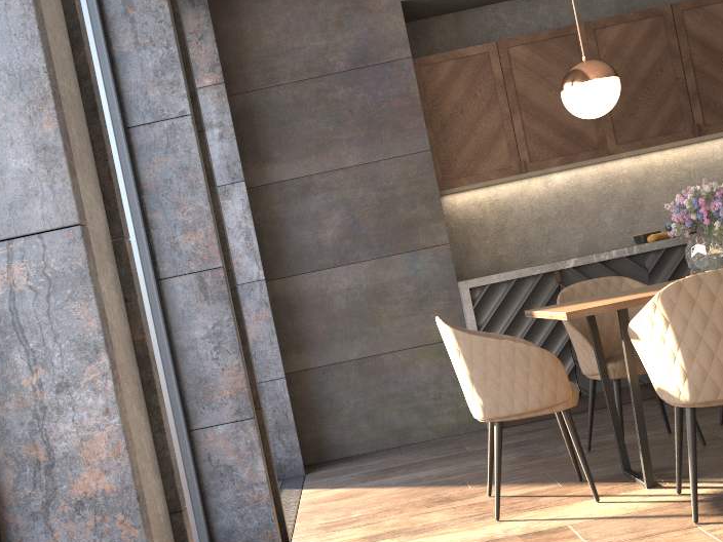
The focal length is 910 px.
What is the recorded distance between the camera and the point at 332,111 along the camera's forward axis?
5794mm

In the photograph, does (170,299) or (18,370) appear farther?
(170,299)

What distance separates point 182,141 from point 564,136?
3.17 meters

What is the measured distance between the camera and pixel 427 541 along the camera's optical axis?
3471 millimetres

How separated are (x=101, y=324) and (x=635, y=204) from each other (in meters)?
5.28

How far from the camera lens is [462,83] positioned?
5963mm

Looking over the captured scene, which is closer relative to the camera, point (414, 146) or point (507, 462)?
point (507, 462)

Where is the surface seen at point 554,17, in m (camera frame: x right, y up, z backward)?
(1.30, 1.71, -6.34)

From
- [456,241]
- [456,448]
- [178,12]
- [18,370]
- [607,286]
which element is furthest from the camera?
[456,241]

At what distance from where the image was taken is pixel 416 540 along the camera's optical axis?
3516 millimetres

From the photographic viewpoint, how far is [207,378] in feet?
11.5

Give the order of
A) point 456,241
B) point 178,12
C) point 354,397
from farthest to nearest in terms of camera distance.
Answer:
point 456,241 > point 354,397 > point 178,12

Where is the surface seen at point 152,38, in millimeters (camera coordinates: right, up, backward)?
(-809, 897, -3531)

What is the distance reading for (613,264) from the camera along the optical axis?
5.72m

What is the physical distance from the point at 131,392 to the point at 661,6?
5.18 metres

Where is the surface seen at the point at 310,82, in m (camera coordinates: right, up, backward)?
(-0.32, 1.19, -5.80)

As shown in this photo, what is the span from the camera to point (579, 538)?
315 cm

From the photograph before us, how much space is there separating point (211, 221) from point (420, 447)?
8.57ft

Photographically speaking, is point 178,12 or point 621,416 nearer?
point 178,12

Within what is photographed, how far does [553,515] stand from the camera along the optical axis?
3500 millimetres

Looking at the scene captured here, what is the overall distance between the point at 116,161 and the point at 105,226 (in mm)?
1582

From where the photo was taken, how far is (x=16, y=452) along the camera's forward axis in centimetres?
158

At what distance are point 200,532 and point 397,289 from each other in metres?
2.65
